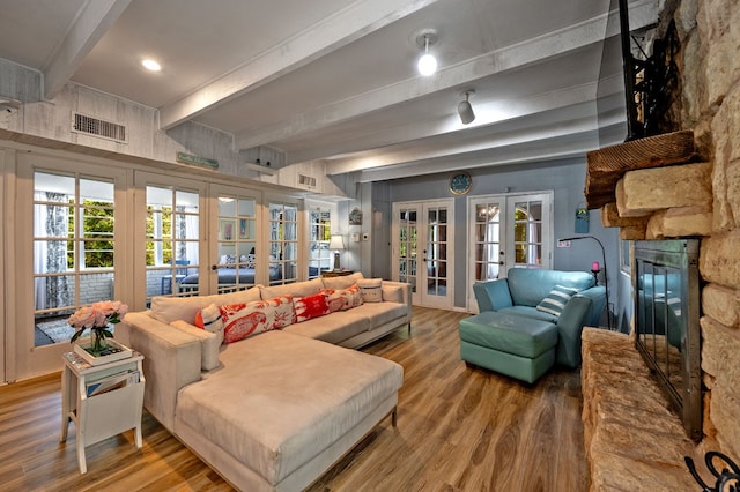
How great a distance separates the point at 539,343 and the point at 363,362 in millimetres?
1569

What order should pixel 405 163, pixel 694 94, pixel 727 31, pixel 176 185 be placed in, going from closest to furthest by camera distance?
pixel 727 31 → pixel 694 94 → pixel 176 185 → pixel 405 163

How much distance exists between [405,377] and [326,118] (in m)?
2.50

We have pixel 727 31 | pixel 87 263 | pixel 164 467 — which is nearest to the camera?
pixel 727 31

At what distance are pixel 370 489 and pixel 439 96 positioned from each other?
111 inches

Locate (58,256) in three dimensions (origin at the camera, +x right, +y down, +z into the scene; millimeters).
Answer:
(-2874, 101, 2834)

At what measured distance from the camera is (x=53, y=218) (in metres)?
2.79

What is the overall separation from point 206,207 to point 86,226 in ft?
3.75

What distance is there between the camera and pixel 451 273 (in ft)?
17.8

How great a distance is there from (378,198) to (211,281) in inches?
127

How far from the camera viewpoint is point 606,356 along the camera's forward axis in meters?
1.67

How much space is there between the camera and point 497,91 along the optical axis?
8.40 feet

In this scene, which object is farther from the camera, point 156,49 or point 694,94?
point 156,49

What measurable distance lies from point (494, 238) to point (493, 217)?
34 centimetres

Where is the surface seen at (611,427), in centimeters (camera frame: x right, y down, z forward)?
(82, 62, 104)

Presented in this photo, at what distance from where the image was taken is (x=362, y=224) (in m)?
5.80

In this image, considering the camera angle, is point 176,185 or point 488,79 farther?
point 176,185

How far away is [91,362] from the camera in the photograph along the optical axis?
1.69m

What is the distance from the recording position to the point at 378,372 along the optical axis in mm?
1878

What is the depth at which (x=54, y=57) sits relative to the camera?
218 centimetres

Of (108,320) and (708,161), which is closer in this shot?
(708,161)

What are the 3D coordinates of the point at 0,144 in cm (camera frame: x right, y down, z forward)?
(-301, -82, 250)

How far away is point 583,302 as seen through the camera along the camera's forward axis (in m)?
2.77
